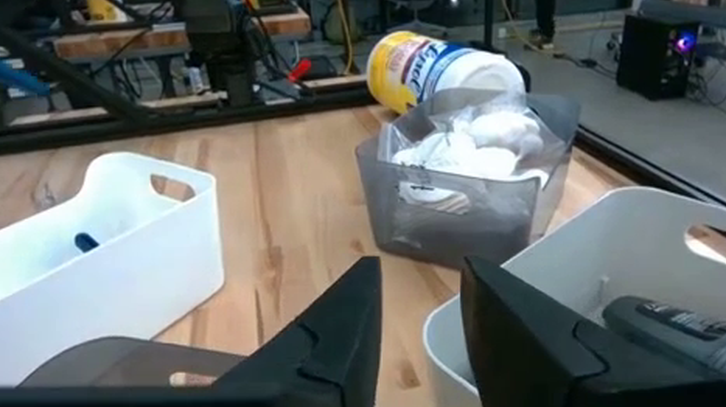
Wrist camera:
The distance separating the white bin at pixel (14,299) from the fingertips is 23.9 centimeters.
